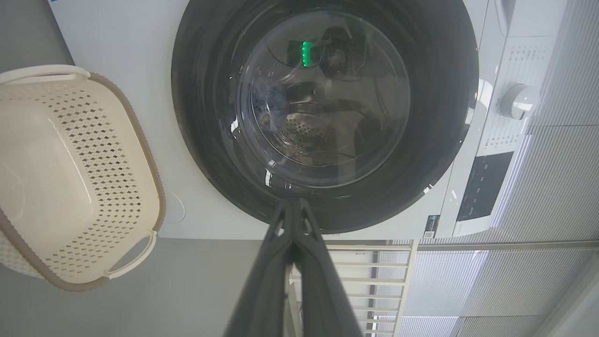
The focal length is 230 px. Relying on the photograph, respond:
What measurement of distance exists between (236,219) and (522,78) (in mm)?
598

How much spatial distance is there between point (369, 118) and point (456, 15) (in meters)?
0.180

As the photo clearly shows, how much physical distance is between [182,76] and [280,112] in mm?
173

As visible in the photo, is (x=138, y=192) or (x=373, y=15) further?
(x=138, y=192)

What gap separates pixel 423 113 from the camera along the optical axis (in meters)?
0.366

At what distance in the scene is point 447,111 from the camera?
0.346 meters

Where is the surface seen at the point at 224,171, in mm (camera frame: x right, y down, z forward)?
(-145, -18, 434)

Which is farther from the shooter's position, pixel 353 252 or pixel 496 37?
pixel 353 252

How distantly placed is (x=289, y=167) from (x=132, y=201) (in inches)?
12.96

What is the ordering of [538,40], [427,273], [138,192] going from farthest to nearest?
[427,273] > [138,192] > [538,40]

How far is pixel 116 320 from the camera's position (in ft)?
1.568

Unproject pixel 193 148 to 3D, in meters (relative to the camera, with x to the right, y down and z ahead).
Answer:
(-0.195, -0.059, 0.415)

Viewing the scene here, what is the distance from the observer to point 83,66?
0.394 meters

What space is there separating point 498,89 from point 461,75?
10.1cm

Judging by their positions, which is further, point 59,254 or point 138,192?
point 138,192

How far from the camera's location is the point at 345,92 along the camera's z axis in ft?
1.306

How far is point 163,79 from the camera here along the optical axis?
392mm

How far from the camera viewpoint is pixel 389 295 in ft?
6.449

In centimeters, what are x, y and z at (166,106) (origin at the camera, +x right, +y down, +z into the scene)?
(-24.9, -13.9, 41.6)

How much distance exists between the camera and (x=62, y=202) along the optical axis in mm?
397

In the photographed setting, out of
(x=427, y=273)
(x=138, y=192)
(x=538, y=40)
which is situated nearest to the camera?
(x=538, y=40)

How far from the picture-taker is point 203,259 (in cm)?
84.6

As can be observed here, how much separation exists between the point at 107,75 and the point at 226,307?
3.145 ft
